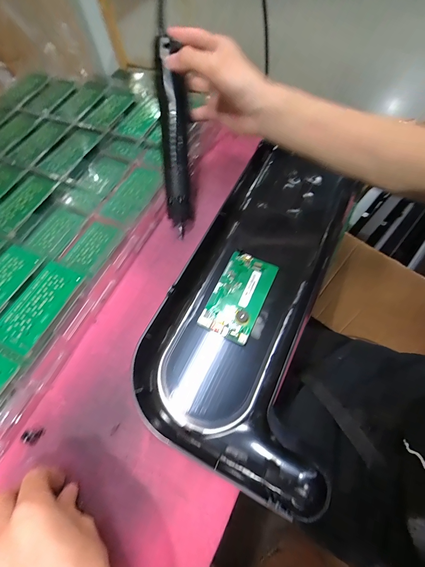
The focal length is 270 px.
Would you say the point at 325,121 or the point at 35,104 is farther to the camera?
the point at 35,104

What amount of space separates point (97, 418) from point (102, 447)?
2.9 centimetres

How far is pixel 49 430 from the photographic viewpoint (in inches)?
11.25

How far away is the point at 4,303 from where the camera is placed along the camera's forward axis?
1.081ft

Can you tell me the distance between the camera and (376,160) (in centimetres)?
30.1

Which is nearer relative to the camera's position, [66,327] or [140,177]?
[66,327]

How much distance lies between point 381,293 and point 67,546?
2.206 ft

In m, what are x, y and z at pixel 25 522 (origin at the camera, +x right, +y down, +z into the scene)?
(-0.127, 0.162, 0.186)

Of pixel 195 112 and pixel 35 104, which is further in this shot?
pixel 35 104

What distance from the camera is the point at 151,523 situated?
0.245m

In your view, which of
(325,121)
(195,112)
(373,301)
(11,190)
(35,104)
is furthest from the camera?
(373,301)

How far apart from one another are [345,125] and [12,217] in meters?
0.441

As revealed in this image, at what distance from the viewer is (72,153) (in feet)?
1.432

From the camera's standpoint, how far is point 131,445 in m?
0.278

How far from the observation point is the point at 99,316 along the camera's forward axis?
1.102 ft

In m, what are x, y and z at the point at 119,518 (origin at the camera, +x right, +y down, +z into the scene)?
(-0.084, 0.211, 0.247)

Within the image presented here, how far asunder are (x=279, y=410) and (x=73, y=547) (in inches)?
13.03

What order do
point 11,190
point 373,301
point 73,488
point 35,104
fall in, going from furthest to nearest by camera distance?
point 373,301 > point 35,104 > point 11,190 > point 73,488

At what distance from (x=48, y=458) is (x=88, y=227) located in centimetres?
28.0

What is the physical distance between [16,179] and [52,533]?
0.453 m

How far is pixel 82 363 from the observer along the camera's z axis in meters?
0.313

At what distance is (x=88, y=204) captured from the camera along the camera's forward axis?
15.89 inches

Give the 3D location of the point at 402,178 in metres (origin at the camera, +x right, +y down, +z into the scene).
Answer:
(0.214, -0.119, 0.309)
